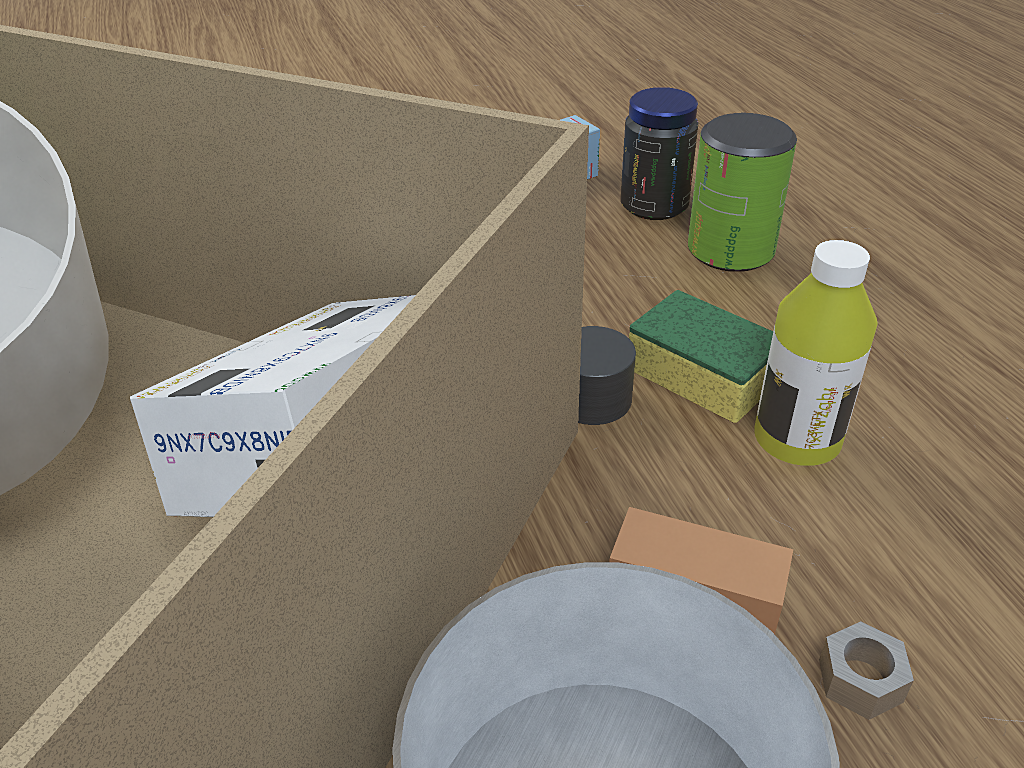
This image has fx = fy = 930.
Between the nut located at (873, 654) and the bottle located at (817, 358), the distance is 168mm.
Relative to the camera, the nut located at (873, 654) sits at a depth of 485mm.
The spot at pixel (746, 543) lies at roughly 502mm from the camera.
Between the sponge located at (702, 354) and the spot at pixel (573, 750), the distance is 283mm.
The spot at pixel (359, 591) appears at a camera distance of 374mm.
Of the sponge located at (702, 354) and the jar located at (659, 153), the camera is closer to the sponge.
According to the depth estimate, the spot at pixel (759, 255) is 767mm from the camera.
